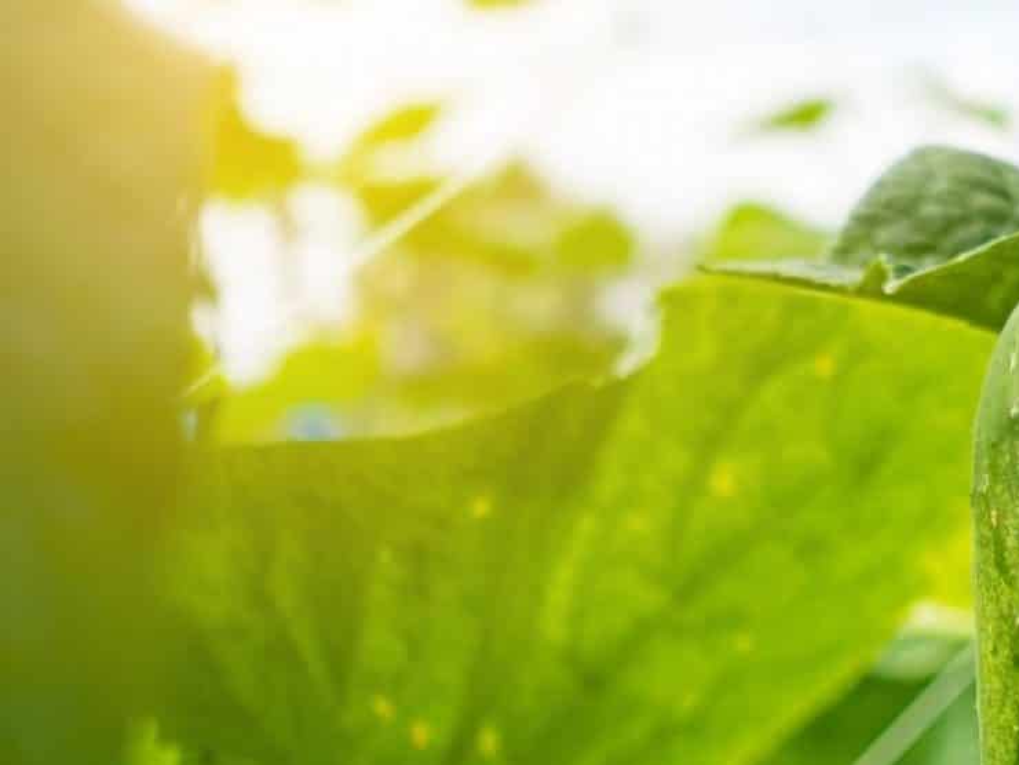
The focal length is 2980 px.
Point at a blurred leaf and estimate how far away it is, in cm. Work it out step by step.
Pixel: (572, 575)
Opposite edges: (171, 727), (965, 416)
Span in pixels = √((965 - 171)² + (727 - 416)²) = 853 px
Physical span ≈ 15.6 cm
Depth = focal length · physical span / span in pixels = 2980 · 15.6 / 853 = 54.5 cm
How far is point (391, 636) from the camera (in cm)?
53.2
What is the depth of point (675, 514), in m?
0.551
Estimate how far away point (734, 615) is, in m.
0.569
